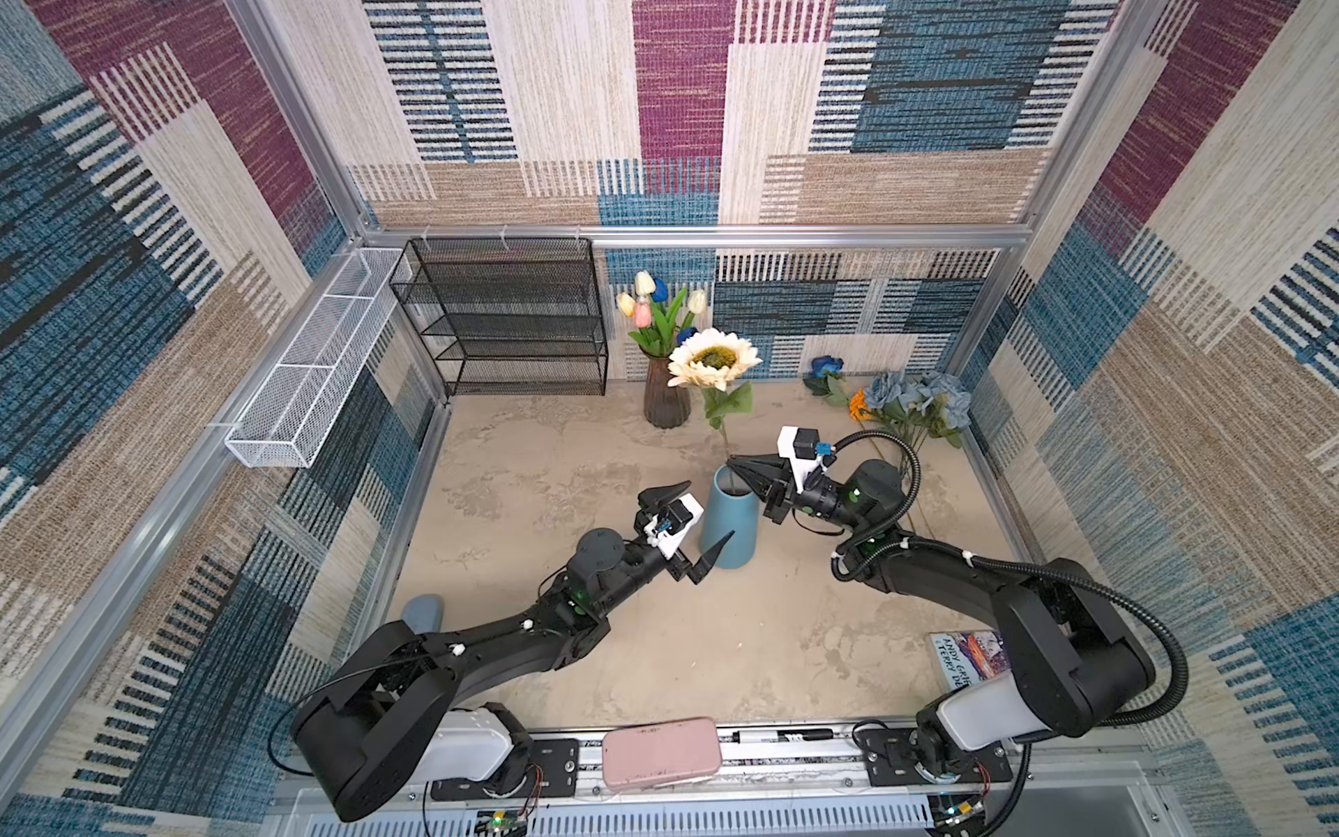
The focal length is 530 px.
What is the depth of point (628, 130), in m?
0.842
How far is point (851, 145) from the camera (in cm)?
87.8
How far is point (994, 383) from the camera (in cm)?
111.6
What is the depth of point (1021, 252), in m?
1.003
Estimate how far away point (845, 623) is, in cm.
88.5
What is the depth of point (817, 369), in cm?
122.5
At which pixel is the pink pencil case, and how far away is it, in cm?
(660, 752), 75.3 cm
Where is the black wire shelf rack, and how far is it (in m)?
(501, 315), 1.129 m
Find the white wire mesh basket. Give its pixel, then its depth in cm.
(355, 304), 89.3 cm
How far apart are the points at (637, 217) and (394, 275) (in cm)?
42.9
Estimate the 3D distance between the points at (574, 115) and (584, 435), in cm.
59.5
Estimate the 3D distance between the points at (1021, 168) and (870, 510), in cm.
70.5
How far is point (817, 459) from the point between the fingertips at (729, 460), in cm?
13.7
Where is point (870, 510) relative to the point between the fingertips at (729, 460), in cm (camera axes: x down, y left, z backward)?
5.8, -16.7, 10.2
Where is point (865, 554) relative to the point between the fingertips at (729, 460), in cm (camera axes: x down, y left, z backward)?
11.6, -16.6, 8.6
